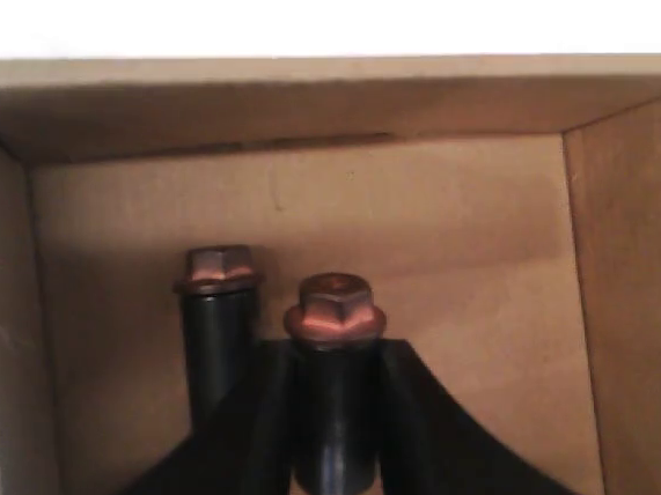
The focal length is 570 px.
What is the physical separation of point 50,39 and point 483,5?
114 millimetres

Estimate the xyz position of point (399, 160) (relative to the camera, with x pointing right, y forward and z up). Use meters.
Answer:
(0.019, 0.154, 0.024)

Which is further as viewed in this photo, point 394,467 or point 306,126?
point 306,126

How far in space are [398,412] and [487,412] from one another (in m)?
0.080

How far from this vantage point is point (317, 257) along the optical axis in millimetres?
146

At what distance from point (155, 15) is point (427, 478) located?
11.7cm

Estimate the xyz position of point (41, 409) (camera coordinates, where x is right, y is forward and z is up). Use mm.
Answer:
(-57, 114, -32)

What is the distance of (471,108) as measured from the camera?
12.8 cm

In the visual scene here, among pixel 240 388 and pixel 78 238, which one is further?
pixel 78 238

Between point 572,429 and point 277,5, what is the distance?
0.145 meters

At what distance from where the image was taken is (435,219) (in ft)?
0.516

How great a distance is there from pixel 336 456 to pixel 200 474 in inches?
1.66

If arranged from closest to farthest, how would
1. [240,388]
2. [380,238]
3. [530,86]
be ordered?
[240,388] → [530,86] → [380,238]

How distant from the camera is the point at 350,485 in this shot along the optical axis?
11.0 cm

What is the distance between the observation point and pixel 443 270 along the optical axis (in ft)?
0.519

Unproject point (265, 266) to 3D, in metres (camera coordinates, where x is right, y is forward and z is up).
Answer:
(-0.016, 0.141, -0.005)

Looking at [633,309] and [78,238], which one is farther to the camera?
[633,309]

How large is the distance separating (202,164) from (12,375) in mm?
61

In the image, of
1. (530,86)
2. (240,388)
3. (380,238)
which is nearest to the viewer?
(240,388)

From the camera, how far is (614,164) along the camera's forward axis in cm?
15.3

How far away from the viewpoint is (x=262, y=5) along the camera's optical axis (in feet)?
0.466

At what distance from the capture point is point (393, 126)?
0.453 ft

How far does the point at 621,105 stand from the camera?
142 millimetres
